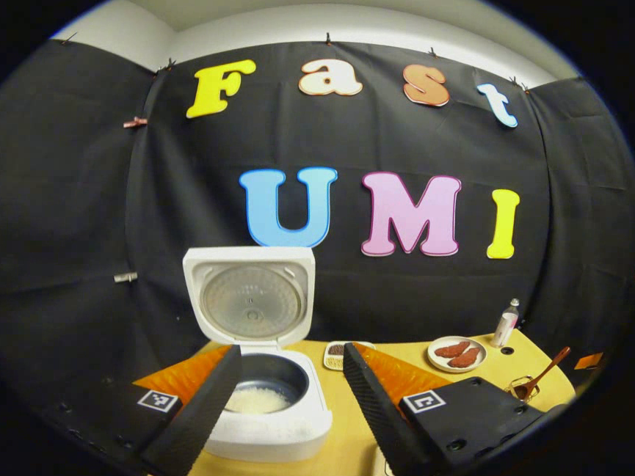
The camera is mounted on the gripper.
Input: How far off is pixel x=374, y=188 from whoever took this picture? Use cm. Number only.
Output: 73.6
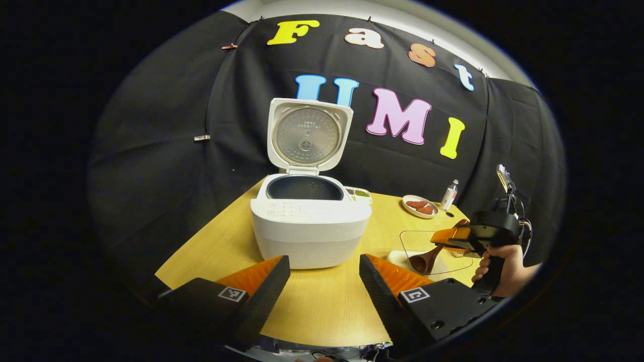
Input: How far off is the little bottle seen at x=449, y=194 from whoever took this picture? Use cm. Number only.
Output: 65.5
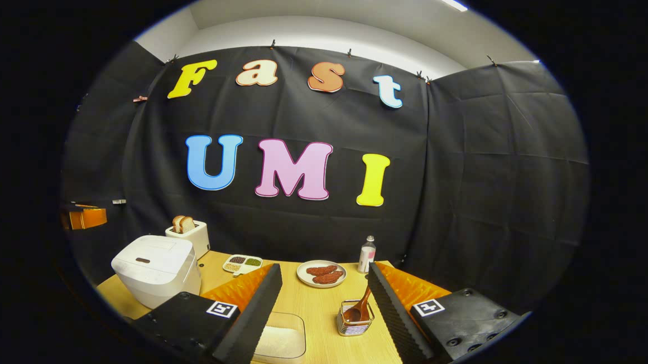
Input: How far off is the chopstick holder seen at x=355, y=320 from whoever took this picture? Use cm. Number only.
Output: 30.7
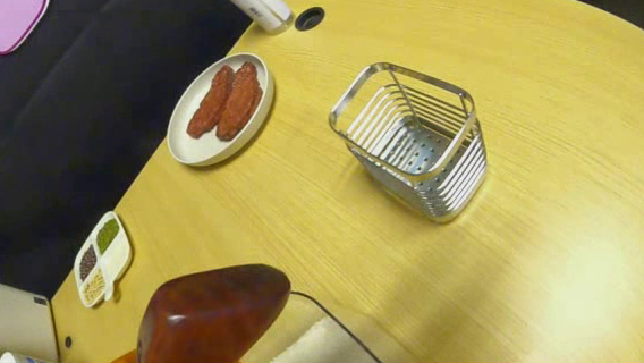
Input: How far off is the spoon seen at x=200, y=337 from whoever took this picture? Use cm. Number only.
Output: 7.6
